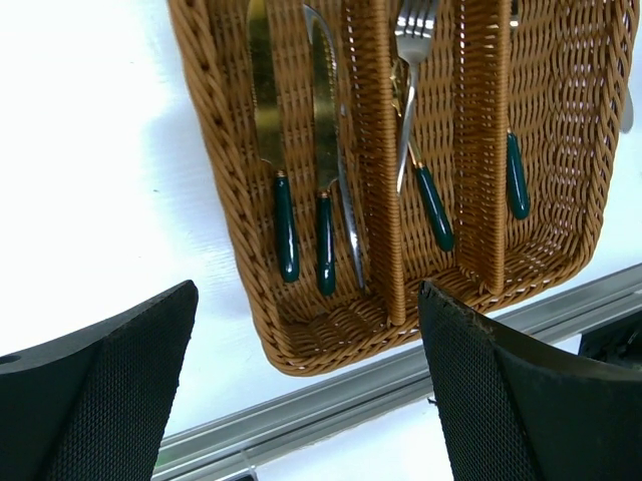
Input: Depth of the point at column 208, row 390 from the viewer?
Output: 332 mm from the camera.
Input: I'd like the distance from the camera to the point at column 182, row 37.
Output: 183 mm from the camera.
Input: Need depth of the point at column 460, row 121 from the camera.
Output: Roughly 298 mm.
